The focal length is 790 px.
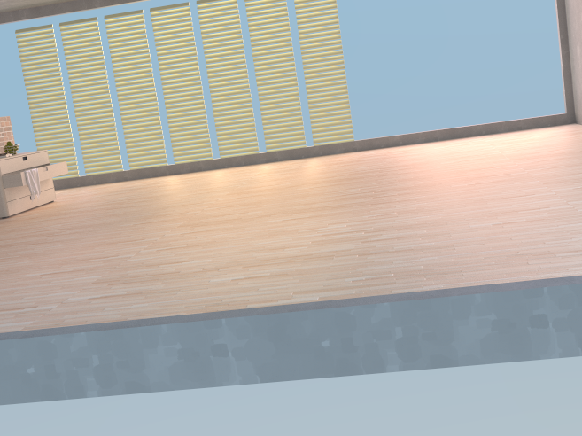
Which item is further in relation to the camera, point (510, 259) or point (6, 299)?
point (6, 299)

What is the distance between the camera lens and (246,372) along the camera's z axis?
2.67 metres

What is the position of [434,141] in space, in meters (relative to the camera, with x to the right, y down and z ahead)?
(1.85, -0.99, 10.09)

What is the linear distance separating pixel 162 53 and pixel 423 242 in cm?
717

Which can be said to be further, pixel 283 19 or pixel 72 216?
pixel 283 19

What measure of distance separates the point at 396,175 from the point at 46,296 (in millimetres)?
3790

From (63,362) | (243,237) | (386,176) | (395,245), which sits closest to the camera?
(63,362)

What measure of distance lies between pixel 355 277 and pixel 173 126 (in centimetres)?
744

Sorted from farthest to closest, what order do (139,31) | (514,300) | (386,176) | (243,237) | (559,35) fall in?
(139,31), (559,35), (386,176), (243,237), (514,300)

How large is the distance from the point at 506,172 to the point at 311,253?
8.81 ft

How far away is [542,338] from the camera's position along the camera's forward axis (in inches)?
98.9

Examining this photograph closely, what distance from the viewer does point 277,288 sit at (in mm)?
3538

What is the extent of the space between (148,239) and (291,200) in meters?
1.40

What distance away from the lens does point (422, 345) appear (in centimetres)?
257

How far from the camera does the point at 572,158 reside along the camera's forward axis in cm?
655

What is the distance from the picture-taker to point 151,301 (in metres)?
3.62

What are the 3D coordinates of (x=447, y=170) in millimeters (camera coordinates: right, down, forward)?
(1380, -417, 6902)

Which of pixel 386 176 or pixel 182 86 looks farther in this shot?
pixel 182 86

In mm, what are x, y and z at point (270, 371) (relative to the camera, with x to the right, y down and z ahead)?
(-69, 518, 2660)

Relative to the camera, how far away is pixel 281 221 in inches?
213

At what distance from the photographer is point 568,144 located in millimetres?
7644

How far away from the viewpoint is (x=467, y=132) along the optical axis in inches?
394

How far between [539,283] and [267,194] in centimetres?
462
